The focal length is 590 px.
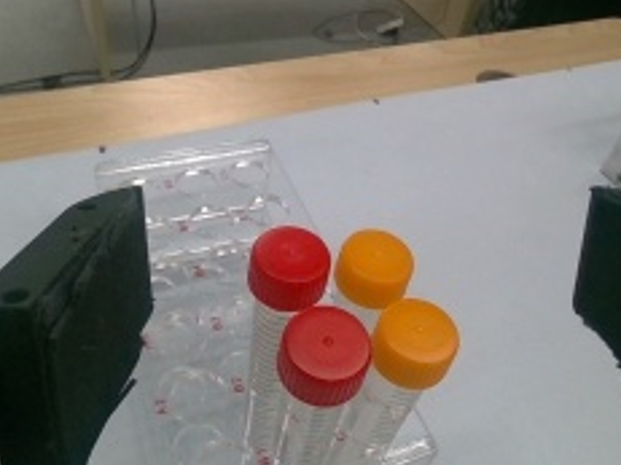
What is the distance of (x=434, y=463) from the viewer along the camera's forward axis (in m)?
0.25

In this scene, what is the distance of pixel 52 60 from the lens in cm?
163.0

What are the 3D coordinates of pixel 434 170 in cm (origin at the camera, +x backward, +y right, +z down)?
(-38.7, 8.2, -4.1)

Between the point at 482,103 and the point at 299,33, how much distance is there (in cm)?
158.7

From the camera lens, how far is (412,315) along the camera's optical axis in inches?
5.85

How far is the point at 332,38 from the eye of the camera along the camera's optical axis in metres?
1.92

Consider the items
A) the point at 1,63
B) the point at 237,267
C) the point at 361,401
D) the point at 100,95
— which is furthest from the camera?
the point at 1,63

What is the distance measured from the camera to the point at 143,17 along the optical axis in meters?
1.79

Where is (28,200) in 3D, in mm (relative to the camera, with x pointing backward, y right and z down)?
(-323, -158, -18)

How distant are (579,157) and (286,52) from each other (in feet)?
5.00

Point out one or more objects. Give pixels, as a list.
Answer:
- clear plastic rack [205, 200]

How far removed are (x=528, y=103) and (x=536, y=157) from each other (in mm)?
70

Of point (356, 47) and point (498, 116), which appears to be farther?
point (356, 47)

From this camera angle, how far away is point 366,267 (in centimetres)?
15.8

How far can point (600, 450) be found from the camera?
0.862 feet

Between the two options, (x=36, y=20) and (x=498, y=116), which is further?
(x=36, y=20)

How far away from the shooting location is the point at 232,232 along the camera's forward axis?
232 millimetres

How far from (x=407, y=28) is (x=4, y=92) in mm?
1326
